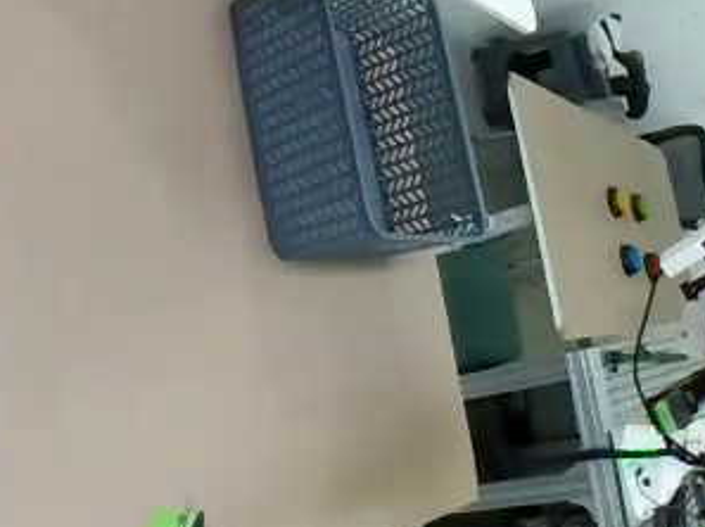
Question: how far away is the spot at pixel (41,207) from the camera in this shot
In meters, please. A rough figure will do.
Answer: 0.59 m

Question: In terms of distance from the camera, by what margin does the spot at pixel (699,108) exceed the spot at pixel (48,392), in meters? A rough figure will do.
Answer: 1.77 m

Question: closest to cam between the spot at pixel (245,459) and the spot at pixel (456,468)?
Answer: the spot at pixel (245,459)

